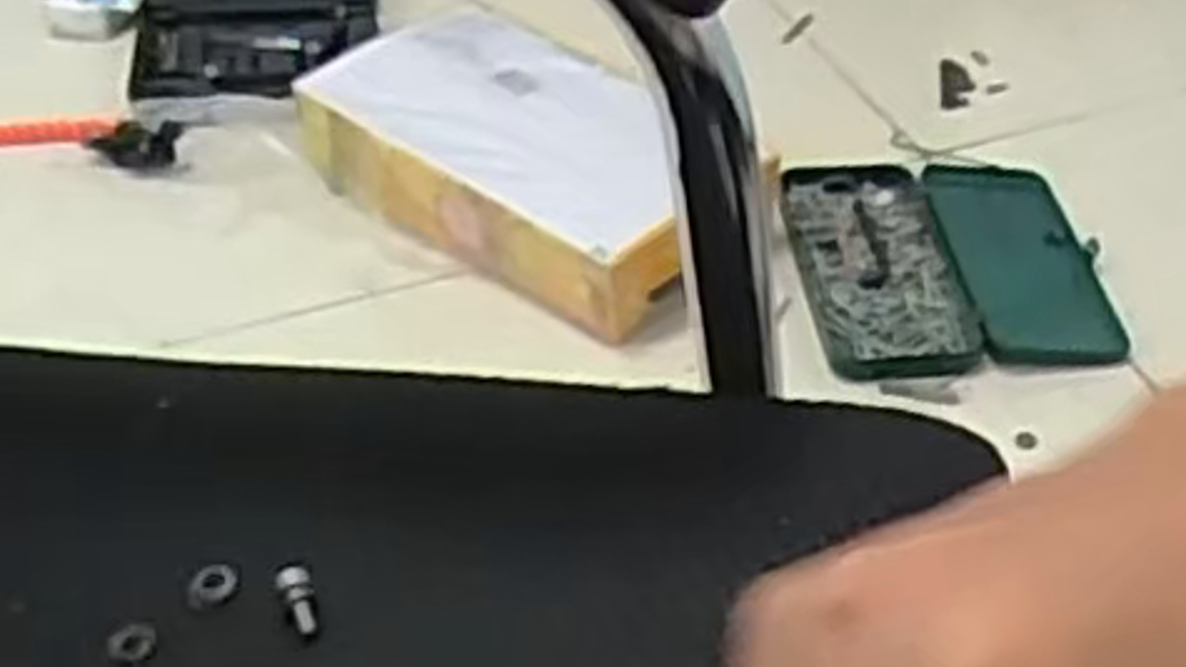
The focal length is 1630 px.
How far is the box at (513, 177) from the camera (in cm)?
131.1
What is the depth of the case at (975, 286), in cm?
132.8
